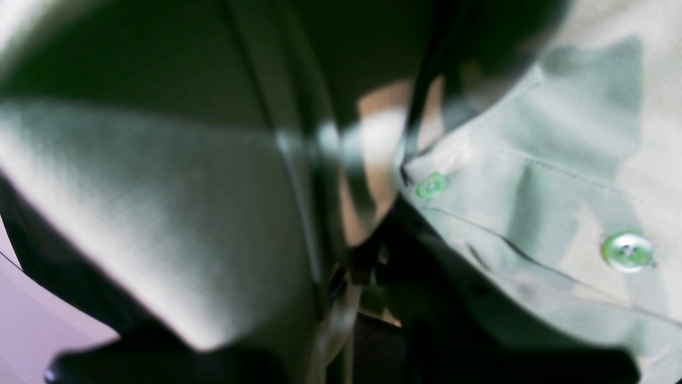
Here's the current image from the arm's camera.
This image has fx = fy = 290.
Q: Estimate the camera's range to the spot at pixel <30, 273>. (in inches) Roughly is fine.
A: 15 inches from the camera.
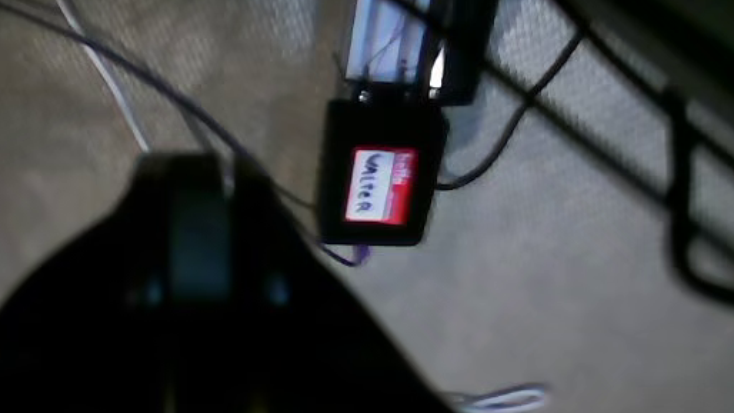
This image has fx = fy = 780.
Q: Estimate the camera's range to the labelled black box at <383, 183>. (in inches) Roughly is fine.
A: 26 inches from the camera.
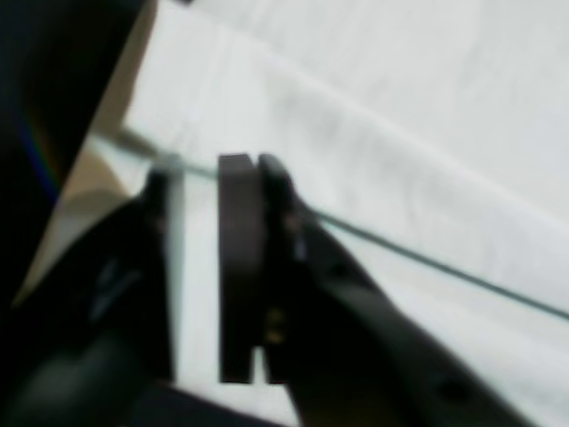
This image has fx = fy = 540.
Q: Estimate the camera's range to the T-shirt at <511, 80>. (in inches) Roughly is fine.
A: 8 inches from the camera.
